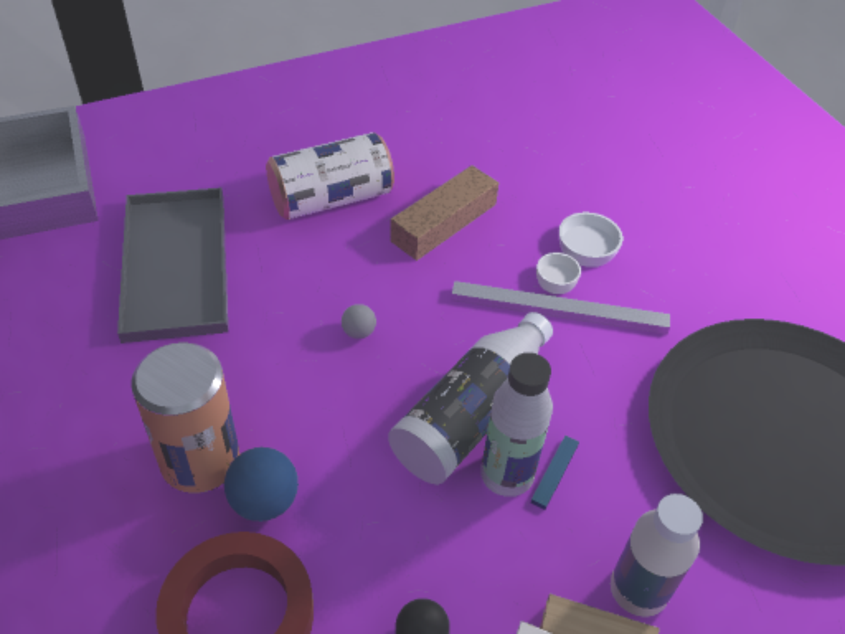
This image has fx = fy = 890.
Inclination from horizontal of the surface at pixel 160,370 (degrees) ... 0
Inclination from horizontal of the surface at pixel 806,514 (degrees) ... 0
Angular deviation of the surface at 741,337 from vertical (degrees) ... 58
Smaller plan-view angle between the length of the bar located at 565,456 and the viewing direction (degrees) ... 26
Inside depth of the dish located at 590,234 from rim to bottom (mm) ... 14
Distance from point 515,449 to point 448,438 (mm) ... 57
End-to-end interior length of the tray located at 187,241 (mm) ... 184
